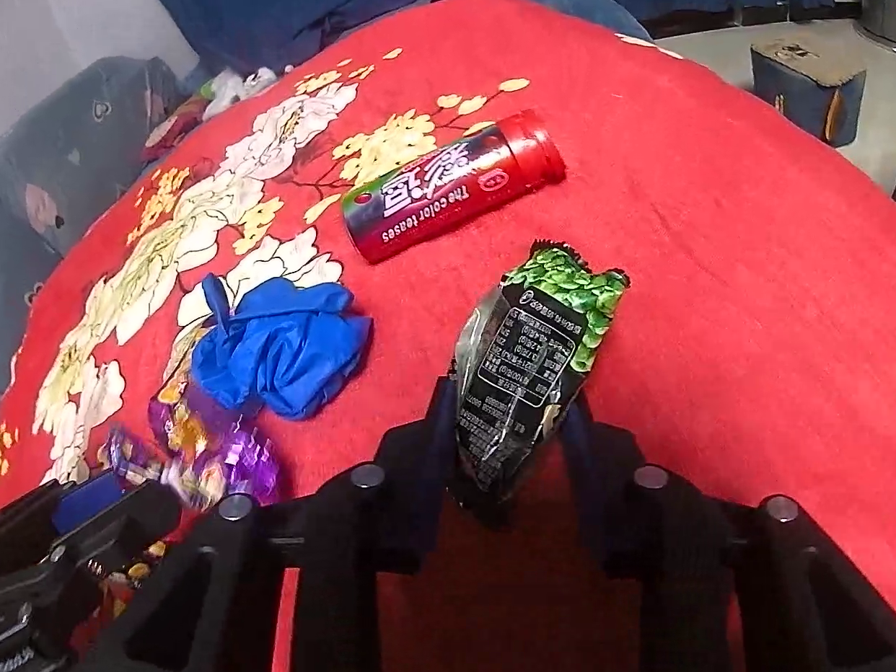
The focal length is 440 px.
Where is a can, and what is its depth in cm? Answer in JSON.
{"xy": [451, 184], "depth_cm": 17.2}
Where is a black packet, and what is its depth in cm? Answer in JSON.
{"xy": [527, 379], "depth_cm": 10.8}
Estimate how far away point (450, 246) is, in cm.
17.7
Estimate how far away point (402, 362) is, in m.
0.146
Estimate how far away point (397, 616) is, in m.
0.087
